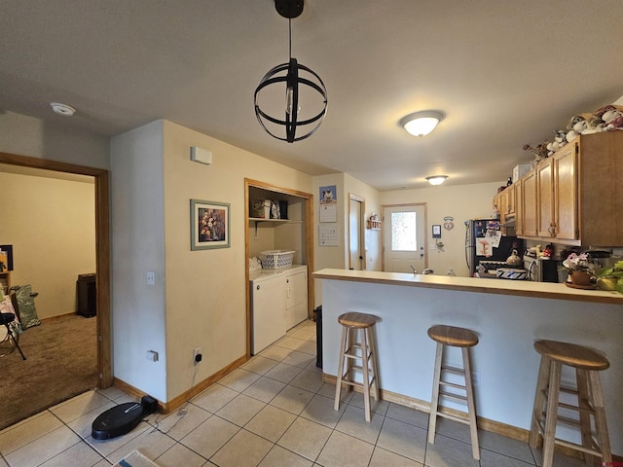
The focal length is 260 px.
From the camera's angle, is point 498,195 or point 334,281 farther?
point 498,195

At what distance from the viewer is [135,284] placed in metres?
2.28

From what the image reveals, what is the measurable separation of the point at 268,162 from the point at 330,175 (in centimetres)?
125

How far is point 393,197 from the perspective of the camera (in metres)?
6.10

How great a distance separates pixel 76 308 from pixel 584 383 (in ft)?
21.8

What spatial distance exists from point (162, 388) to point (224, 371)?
0.62 metres

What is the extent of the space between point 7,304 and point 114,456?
11.1ft

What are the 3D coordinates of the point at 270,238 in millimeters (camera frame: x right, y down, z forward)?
(-730, 94, 4566)

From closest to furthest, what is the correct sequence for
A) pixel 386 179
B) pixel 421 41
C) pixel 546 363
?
pixel 421 41
pixel 546 363
pixel 386 179

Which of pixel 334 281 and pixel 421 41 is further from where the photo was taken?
pixel 334 281

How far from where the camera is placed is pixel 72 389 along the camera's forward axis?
2.39 meters

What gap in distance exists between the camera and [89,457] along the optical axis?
1.66 metres

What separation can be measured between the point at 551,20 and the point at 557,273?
8.34 feet

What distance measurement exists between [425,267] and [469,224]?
1.45 meters

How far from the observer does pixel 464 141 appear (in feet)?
9.05

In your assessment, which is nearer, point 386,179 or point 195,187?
point 195,187

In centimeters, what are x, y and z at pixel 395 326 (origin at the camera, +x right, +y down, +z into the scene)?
(70, 78, 216)

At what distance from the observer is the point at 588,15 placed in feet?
3.61

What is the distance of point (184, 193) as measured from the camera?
2240 millimetres

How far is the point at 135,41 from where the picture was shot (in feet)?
4.02

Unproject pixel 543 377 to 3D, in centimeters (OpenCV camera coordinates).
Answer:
(146, 91, 163)

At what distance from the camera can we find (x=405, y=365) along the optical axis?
2.13 metres

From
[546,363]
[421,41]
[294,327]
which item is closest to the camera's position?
[421,41]
